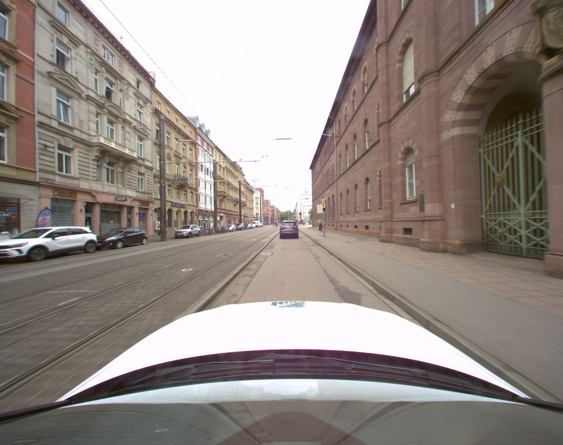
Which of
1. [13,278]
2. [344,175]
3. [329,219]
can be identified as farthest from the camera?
[329,219]

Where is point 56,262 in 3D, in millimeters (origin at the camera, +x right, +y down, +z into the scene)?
(-10325, 1826, 9511)

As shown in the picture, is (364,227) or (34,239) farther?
(364,227)

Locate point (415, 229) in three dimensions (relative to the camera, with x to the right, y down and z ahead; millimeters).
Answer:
(6399, 418, 10377)

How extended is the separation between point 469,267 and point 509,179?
11.3 feet

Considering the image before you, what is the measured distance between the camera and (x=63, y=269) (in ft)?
25.3

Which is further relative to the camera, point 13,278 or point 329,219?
point 329,219

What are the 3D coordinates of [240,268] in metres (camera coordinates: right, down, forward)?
(-1.42, 1.49, 6.68)

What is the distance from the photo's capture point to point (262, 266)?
759 centimetres

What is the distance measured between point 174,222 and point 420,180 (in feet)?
98.2

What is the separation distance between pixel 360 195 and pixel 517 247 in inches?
559

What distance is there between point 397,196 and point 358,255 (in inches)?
223

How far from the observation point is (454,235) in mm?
8063

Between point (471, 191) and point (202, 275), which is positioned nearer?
point (202, 275)

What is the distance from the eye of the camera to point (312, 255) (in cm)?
976

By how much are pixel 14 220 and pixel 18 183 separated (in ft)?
7.31

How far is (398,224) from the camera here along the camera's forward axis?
39.4 feet

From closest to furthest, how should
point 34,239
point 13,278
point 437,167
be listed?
point 13,278 < point 437,167 < point 34,239

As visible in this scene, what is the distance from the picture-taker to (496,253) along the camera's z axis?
740 centimetres

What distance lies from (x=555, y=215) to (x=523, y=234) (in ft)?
7.76

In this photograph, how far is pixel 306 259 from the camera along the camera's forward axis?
28.1 feet

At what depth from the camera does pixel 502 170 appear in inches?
323

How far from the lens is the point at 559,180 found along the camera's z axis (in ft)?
14.8
